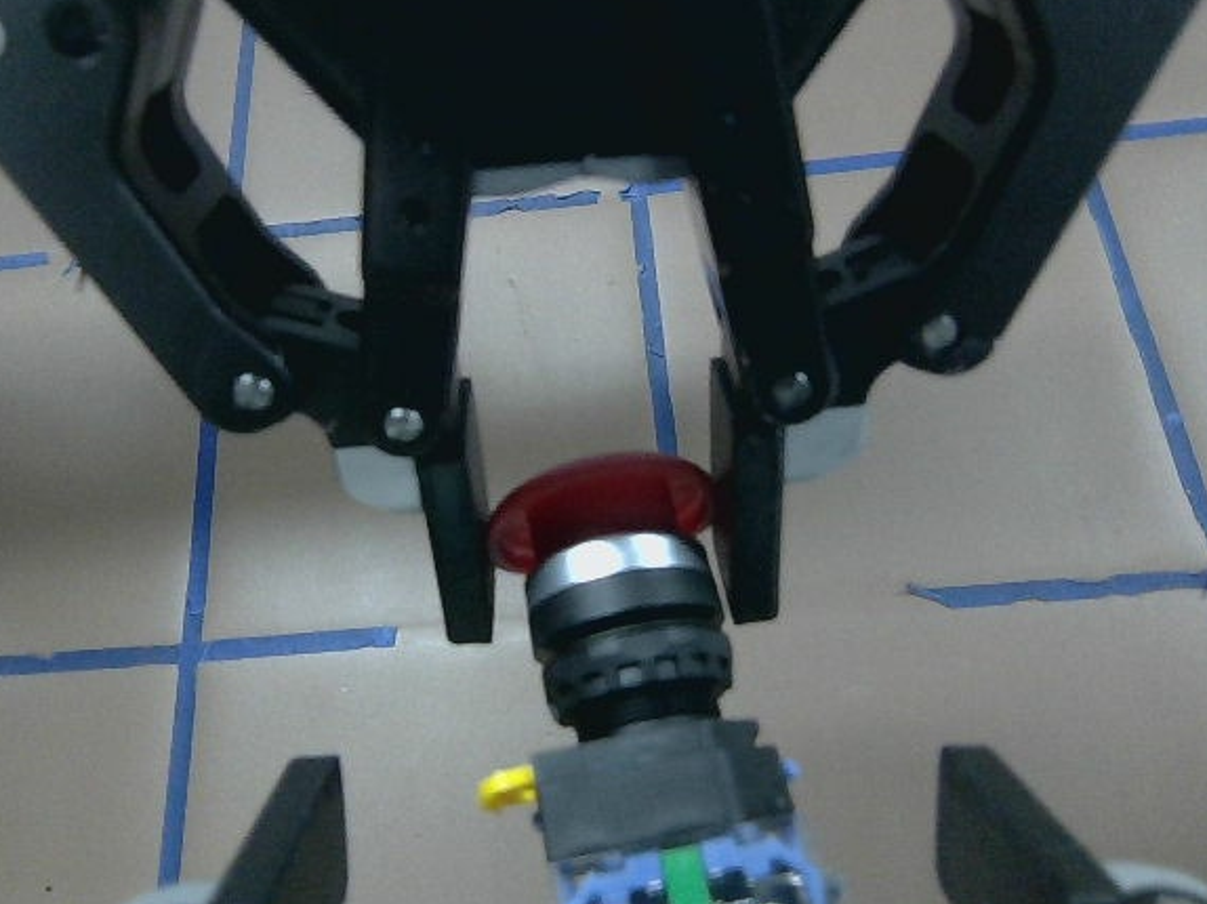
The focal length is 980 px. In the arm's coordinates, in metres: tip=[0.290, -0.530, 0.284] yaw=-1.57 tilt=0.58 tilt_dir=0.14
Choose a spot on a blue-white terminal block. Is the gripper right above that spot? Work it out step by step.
Blue-white terminal block: at (673, 875)
Where the gripper would land: (633, 774)
Gap right in the picture: about 0.006 m
Gap up in the picture: about -0.017 m
Picture right, in the arm's axes = (cos(yaw), sin(yaw)) = (cos(-1.57), sin(-1.57)) = (0.001, -1.000)
Picture up, in the arm's axes = (-sin(yaw), cos(yaw)) = (1.000, 0.001)
Move = gap right * picture right + gap up * picture up = 0.006 * (0.001, -1.000) + (-0.017) * (1.000, 0.001) = (-0.017, -0.006) m
New position = tip + move = (0.290, -0.530) + (-0.017, -0.006) = (0.273, -0.536) m
Length of the move = sqrt((-0.017)^2 + (-0.006)^2) = 0.018 m
Lined up (within 0.02 m)? 0.018 < 0.02, so yes
